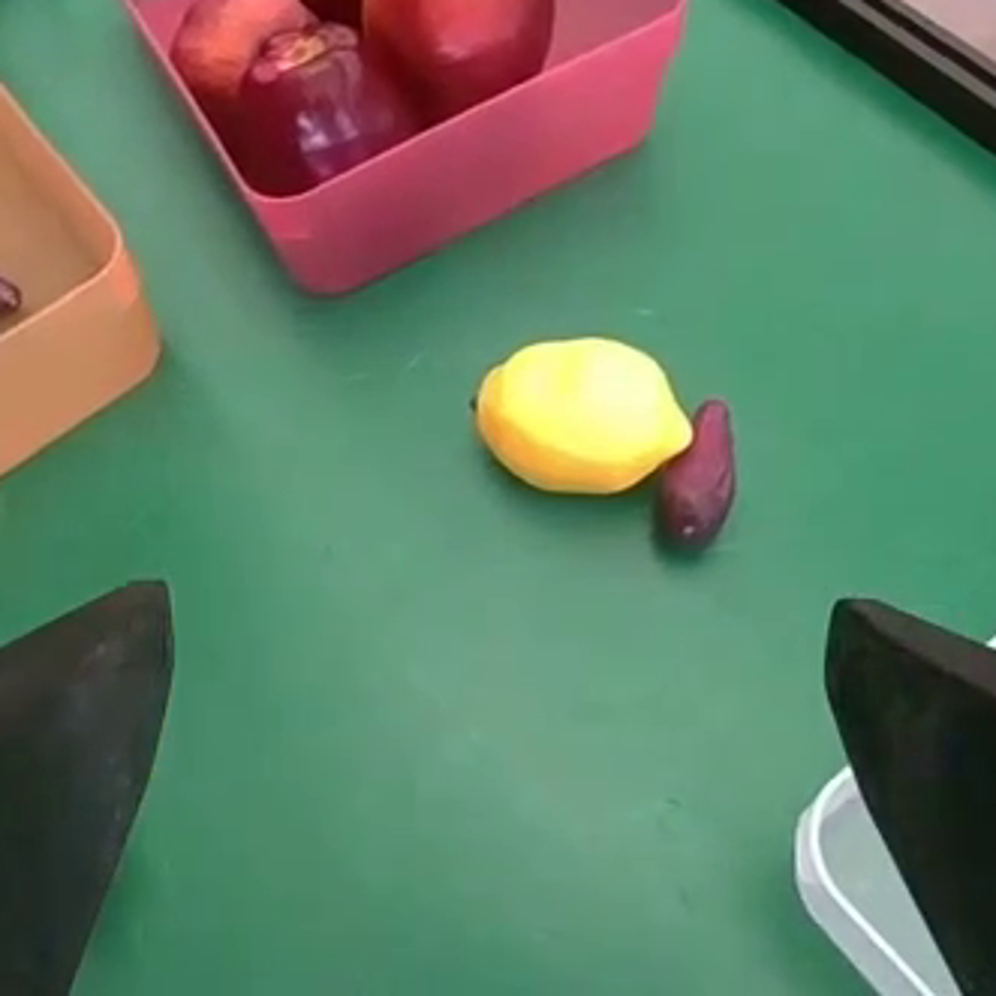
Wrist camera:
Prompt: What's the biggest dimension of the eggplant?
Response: Probably 4.8 centimetres.

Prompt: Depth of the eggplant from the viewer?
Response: The depth is 31.8 centimetres.

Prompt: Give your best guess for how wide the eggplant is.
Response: Looks like 2.5 centimetres.

